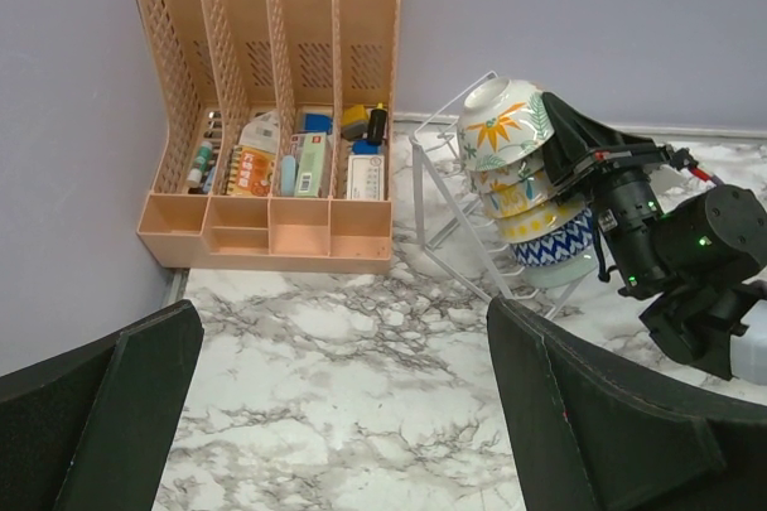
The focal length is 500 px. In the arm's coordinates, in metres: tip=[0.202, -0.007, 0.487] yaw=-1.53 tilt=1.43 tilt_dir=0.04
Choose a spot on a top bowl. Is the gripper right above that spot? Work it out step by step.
Top bowl: pixel (505, 124)
Where the gripper would land: (360, 489)
Gap right in the picture: about 0.145 m
Gap up in the picture: about 0.292 m
Picture right, in the arm's axes = (cos(yaw), sin(yaw)) = (cos(-1.53), sin(-1.53)) = (0.041, -0.999)
Picture up, in the arm's axes = (-sin(yaw), cos(yaw)) = (0.999, 0.041)
Move = gap right * picture right + gap up * picture up = 0.145 * (0.041, -0.999) + 0.292 * (0.999, 0.041) = (0.298, -0.133) m
Goal = tip + move = (0.202, -0.007) + (0.298, -0.133) = (0.500, -0.140) m
Distance to move = sqrt(0.298^2 + (-0.133)^2) = 0.326 m
Lined up (within 0.02 m)? 0.326 >= 0.02, so no
